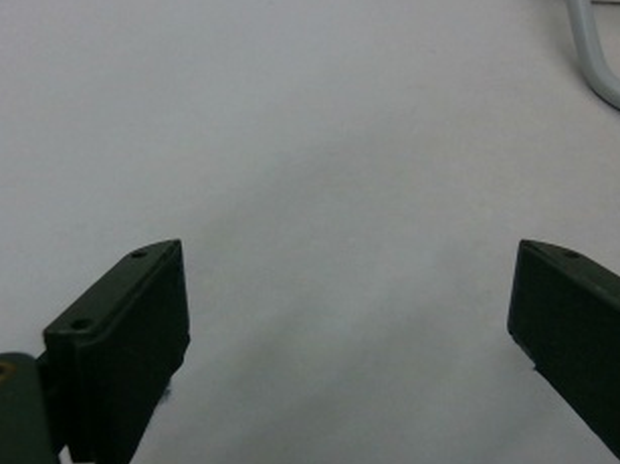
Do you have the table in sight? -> Yes
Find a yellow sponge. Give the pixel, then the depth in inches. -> No yellow sponge in view, so I can't say.
